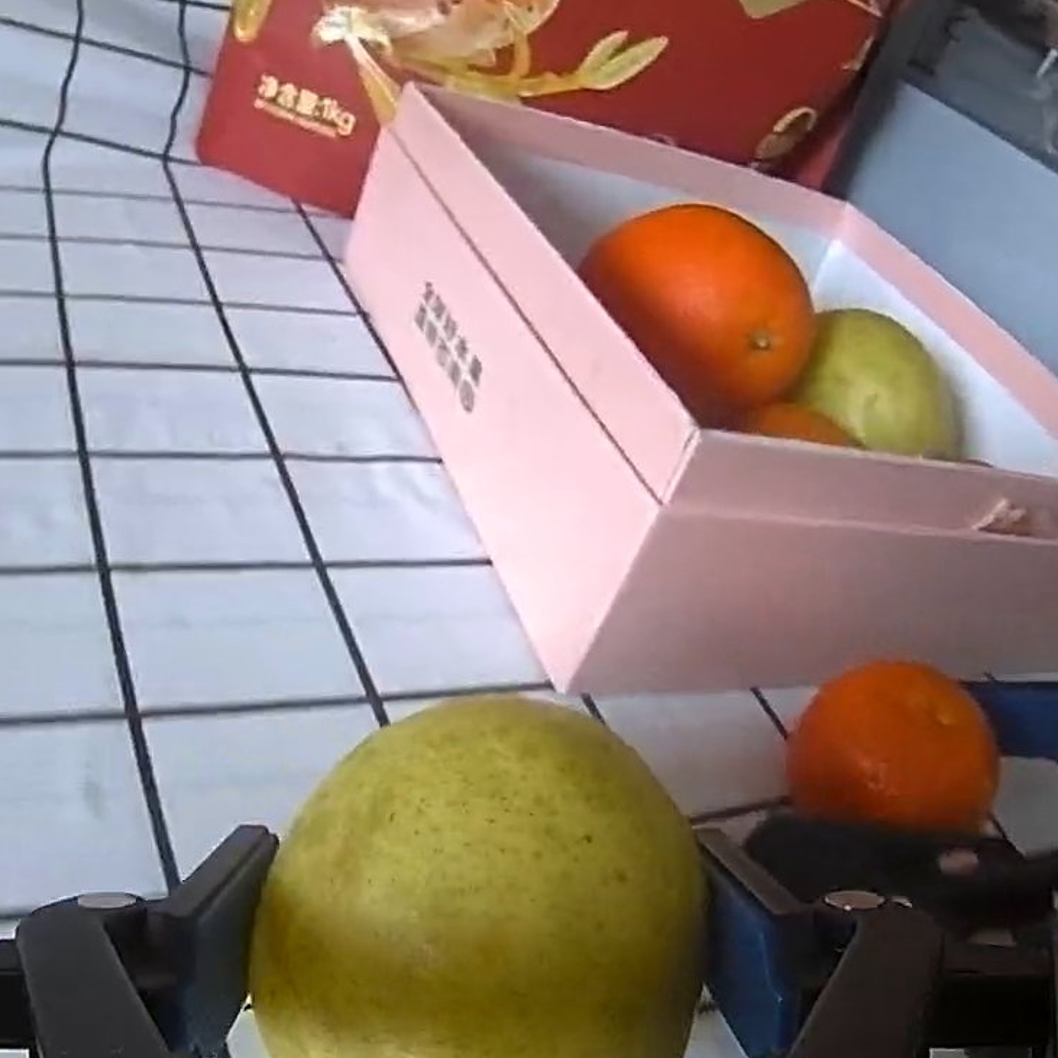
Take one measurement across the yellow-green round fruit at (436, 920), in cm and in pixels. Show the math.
Physical span ≈ 4.9 cm
Edges: (256, 920), (704, 920)
Span in pixels = 704 - 256 = 448 px
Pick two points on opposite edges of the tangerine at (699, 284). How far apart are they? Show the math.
Physical span ≈ 6.4 cm
Edges: (642, 215), (786, 390)
Span in pixels = √((786 - 642)² + (390 - 215)²) = 227 px
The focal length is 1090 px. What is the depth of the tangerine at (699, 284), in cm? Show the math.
Distance from the camera = focal length × physical span / span in pixels = 1090 × 6.4 / 227 = 30.7 cm
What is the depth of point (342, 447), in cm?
27.1
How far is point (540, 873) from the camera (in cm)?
10.5
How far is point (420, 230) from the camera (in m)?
0.294
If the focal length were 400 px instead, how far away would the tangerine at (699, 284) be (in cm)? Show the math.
Distance from the camera = focal length × physical span / span in pixels = 400 × 6.4 / 227 = 11.3 cm
